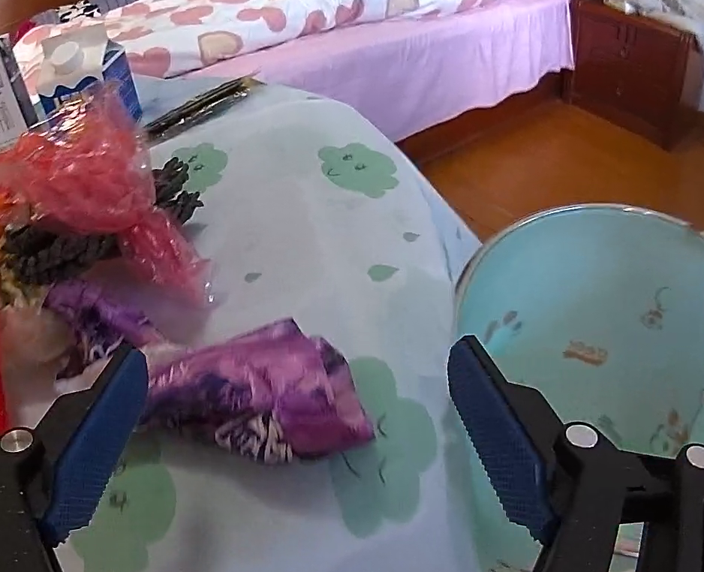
spatial distance point x=314, y=380 to point x=372, y=244 (m)	0.11
est. distance point x=663, y=128 to point x=36, y=564 (m)	1.93
farthest of point x=484, y=15 and point x=372, y=244	point x=484, y=15
distance camera to point x=663, y=128 (m)	1.40
